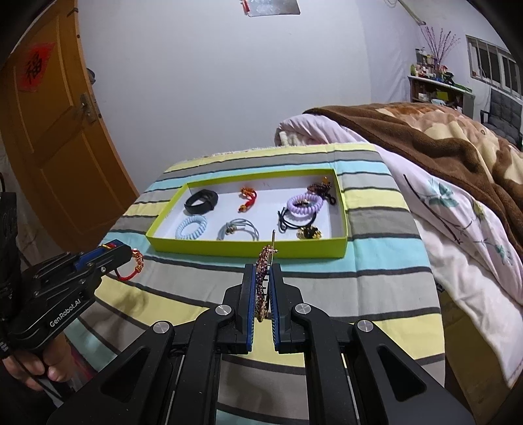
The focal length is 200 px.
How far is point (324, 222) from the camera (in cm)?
26.2
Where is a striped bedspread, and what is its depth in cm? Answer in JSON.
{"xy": [384, 282], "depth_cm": 17.4}
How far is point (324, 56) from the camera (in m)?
1.095
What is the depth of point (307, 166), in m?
0.387
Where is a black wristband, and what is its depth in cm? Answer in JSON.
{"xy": [209, 196], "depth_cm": 35.3}
